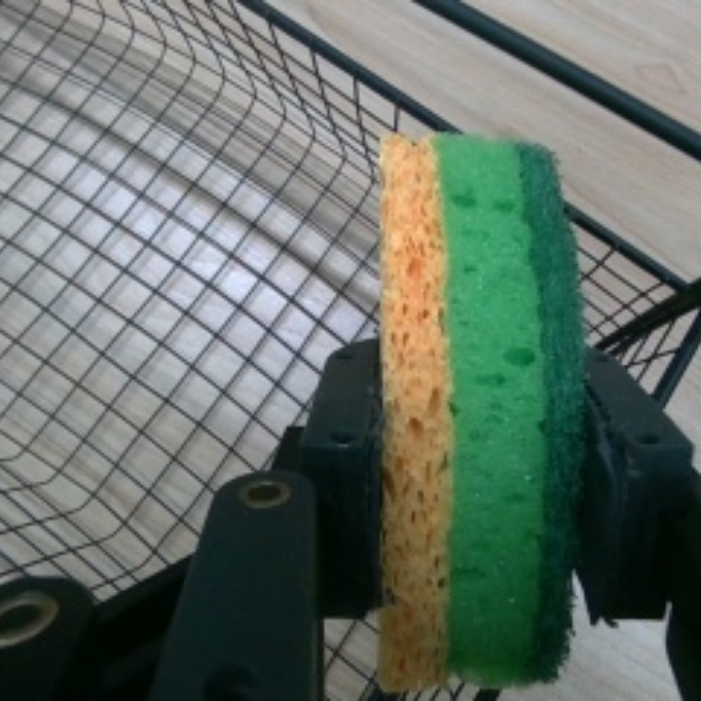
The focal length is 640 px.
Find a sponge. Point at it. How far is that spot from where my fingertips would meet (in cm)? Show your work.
Where the fingertips would meet: at (460, 398), depth ≈ 11.2 cm
Sponge: at (483, 328), depth ≈ 7.6 cm
Ahead = object depth − fingertip depth = 7.6 − 11.2 = -3.6 cm
Right of the fingertips ≈ 0.0 cm
Down from the fingertips ≈ -1.1 cm
Total distance = √(ahead² + right² + down²) = √((-3.6)² + 0.0² + (-1.1)²) = 3.8 cm
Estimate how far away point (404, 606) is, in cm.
7.6
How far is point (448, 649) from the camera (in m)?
0.077
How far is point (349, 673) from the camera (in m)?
0.190
